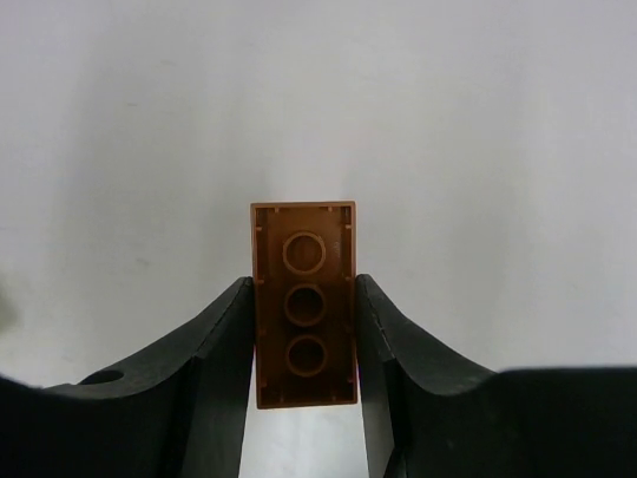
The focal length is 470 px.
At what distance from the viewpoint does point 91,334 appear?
23.1 cm

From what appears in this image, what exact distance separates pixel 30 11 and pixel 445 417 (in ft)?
0.960

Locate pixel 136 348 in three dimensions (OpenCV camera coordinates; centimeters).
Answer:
(-9.1, 5.5, 23.4)

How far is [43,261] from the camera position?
0.231 meters

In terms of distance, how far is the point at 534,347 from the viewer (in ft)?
0.898

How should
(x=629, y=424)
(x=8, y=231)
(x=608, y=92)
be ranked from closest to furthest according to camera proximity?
(x=629, y=424)
(x=8, y=231)
(x=608, y=92)

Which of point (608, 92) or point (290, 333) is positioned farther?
point (608, 92)

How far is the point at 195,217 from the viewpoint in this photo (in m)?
0.247

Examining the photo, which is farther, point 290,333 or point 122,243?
point 122,243

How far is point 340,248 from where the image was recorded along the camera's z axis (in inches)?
5.63

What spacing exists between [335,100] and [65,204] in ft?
0.510

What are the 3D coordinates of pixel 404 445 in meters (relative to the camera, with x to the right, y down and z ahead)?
(0.011, 0.027, 0.061)

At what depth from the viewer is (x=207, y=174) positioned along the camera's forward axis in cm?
25.1

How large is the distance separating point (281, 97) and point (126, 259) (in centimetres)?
12.1

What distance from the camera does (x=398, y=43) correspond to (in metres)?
0.281

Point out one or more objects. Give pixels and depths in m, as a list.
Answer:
- brown brick (306, 332): 0.142 m

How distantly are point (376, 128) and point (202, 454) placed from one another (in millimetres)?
222

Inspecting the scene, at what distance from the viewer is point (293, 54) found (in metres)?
0.268
